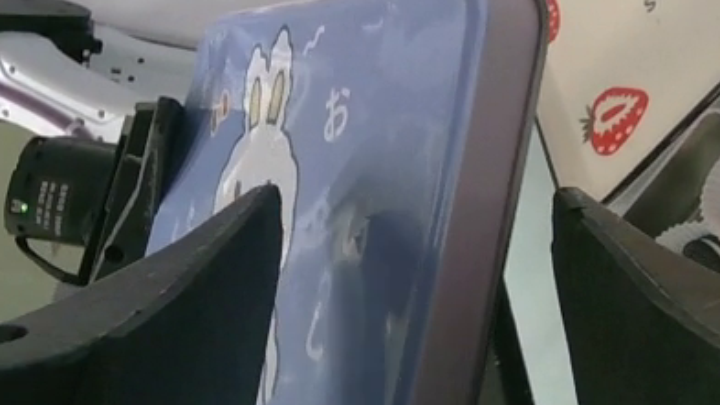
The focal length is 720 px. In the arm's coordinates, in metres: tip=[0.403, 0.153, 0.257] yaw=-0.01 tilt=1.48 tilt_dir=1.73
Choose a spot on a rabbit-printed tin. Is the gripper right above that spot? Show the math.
Rabbit-printed tin: at (380, 103)
Going straight down, the gripper lands at: (416, 199)
Gap right in the image ≈ 0.012 m, ignoring height (the point only appears left of the landing spot because of the viewpoint)
Gap up in the image ≈ 0.013 m
Image right, in the arm's axes = (cos(yaw), sin(yaw)) = (cos(-0.01), sin(-0.01)) = (1.000, -0.010)
Image up, in the arm's axes = (-sin(yaw), cos(yaw)) = (0.010, 1.000)
Move = gap right × image right + gap up × image up = 0.012 × (1.000, -0.010) + 0.013 × (0.010, 1.000) = (0.012, 0.013) m
Goal = tip + move = (0.403, 0.153) + (0.012, 0.013) = (0.415, 0.166) m
Length of the move = √(0.012² + 0.013²) = 0.018 m
Lined up (within 0.02 m)? 0.018 < 0.02, so yes
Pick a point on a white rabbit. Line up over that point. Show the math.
White rabbit: at (261, 160)
Going straight down, the gripper lands at: (416, 199)
Gap right in the image ≈ -0.054 m
Gap up in the image ≈ 0.027 m
Image right, in the arm's axes = (cos(yaw), sin(yaw)) = (cos(-0.01), sin(-0.01)) = (1.000, -0.010)
Image up, in the arm's axes = (-sin(yaw), cos(yaw)) = (0.010, 1.000)
Move = gap right × image right + gap up × image up = -0.054 × (1.000, -0.010) + 0.027 × (0.010, 1.000) = (-0.054, 0.028) m
Goal = tip + move = (0.403, 0.153) + (-0.054, 0.028) = (0.349, 0.181) m
Length of the move = √((-0.054)² + 0.028²) = 0.061 m
Already lined up (within 0.02 m)? 0.061 ≥ 0.02, so no
